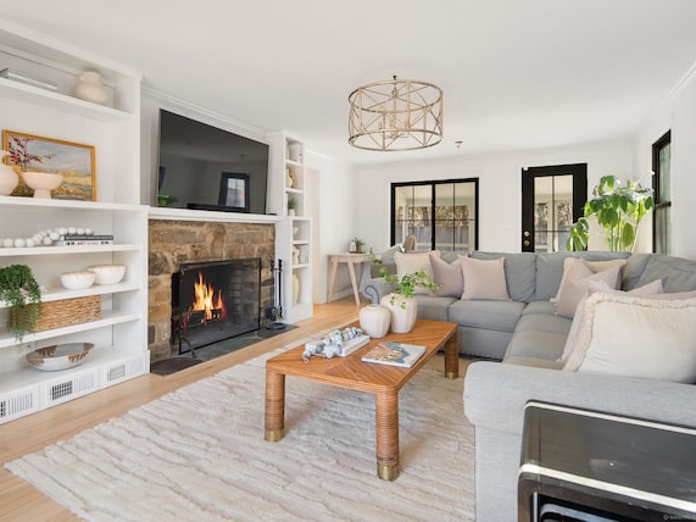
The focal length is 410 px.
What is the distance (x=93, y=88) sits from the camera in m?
2.80

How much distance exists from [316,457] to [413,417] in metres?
0.68

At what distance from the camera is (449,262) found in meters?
4.26

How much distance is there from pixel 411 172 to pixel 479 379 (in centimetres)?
592

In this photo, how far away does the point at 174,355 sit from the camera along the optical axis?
3.55 m

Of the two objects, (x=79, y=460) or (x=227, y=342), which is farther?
(x=227, y=342)

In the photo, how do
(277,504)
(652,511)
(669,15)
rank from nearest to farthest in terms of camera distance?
(652,511) < (277,504) < (669,15)

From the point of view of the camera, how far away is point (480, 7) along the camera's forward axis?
7.25 feet

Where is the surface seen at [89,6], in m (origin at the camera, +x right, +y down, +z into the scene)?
(-1.38, -1.35, 2.15)

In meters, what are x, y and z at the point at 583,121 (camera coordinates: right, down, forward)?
(2.54, -1.51, 4.52)

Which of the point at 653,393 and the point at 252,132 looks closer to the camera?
the point at 653,393

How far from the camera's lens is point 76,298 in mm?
2675

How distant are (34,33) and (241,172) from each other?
2029 mm

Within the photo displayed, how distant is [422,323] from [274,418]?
4.44 feet

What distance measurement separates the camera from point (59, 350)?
2716 mm

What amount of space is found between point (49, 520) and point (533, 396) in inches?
68.8

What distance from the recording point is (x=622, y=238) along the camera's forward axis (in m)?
4.56

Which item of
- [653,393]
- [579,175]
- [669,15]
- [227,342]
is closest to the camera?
[653,393]

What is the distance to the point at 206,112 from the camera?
13.0ft

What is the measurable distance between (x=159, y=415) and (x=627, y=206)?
14.9 feet

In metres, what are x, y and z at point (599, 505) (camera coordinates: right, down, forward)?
(0.46, 0.45, 0.76)

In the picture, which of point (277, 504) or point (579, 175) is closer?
point (277, 504)

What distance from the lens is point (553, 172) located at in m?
5.99
